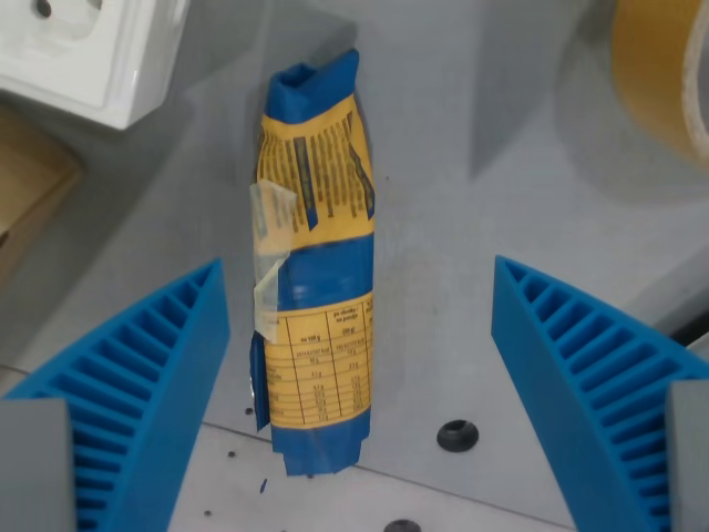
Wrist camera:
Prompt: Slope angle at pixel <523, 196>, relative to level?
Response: Around 0°

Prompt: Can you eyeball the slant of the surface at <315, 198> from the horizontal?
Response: Around 15°

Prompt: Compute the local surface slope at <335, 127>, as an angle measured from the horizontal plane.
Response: Around 45°

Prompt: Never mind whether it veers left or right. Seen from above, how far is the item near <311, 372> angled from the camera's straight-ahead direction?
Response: Around 5°

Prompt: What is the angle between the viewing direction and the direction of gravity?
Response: Around 26°

